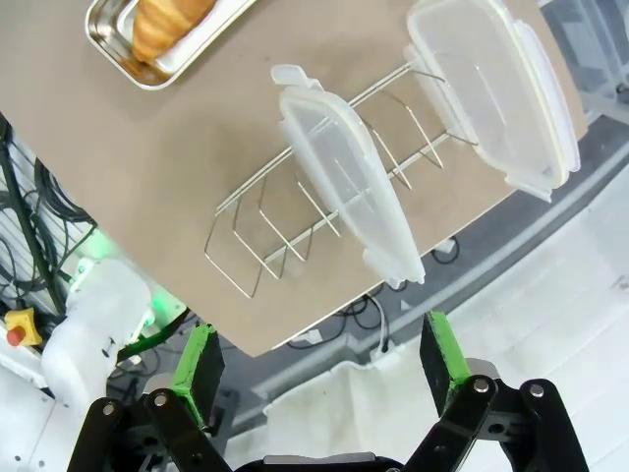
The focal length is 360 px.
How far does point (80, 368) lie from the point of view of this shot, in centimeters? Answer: 40.6
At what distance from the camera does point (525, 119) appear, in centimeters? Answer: 23.7
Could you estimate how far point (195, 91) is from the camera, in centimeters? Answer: 34.1
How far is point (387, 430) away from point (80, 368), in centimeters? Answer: 134.5
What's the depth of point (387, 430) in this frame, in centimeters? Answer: 139.8
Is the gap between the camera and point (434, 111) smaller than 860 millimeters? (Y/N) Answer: Y
